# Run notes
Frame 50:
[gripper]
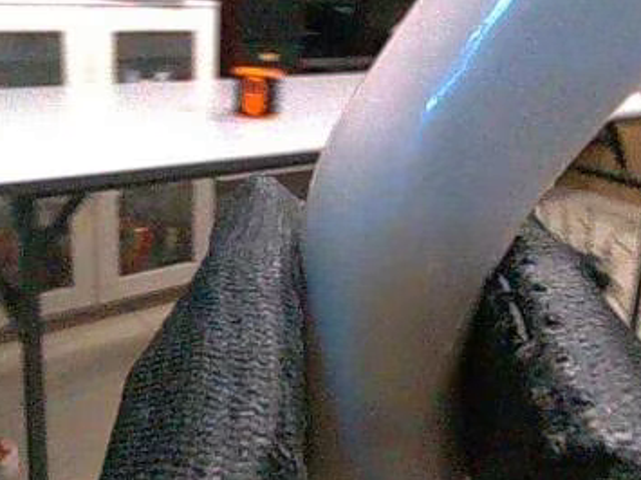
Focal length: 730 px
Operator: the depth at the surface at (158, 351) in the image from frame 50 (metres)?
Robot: 0.068
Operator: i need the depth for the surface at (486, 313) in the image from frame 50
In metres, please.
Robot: 0.074
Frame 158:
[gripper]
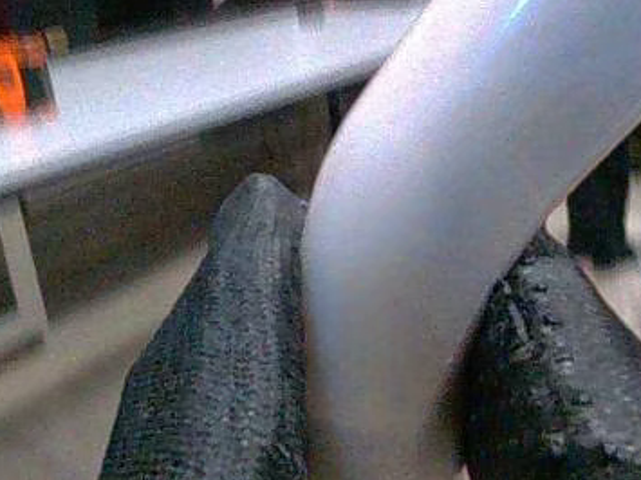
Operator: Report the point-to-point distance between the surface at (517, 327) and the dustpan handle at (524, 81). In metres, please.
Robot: 0.022
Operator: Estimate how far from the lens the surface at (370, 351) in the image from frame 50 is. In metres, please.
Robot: 0.075
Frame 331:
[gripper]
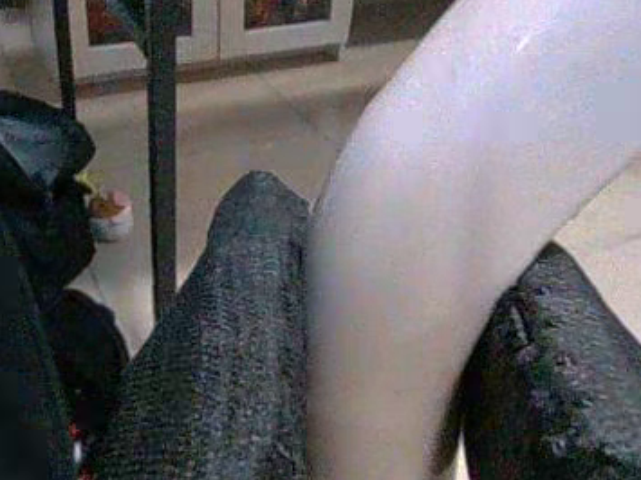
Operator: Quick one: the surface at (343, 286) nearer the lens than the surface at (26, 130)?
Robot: yes
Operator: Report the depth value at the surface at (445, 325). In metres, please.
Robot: 0.072
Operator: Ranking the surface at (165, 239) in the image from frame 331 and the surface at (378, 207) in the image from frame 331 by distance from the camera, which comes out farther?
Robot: surface at (165, 239) in the image from frame 331
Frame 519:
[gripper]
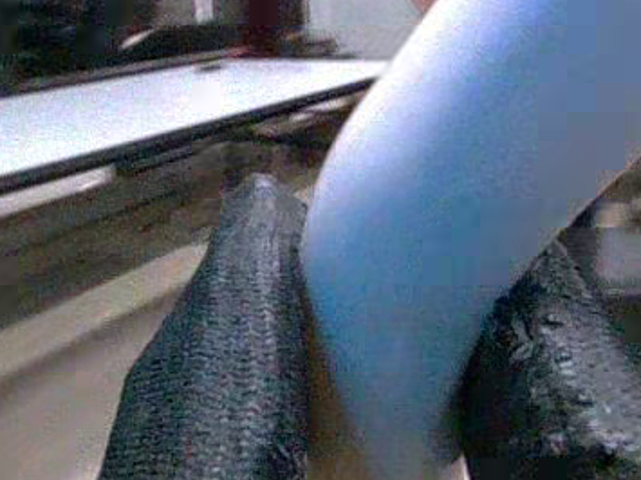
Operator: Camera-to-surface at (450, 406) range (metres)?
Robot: 0.077
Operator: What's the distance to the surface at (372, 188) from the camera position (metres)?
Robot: 0.069
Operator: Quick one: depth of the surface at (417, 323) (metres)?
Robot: 0.071
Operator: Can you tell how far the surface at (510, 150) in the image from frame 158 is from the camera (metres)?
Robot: 0.066
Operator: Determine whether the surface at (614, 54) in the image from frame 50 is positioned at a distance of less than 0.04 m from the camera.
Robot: no
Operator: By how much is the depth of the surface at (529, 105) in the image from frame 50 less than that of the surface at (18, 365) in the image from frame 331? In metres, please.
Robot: 0.590
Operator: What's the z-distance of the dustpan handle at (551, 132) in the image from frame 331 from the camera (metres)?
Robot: 0.065
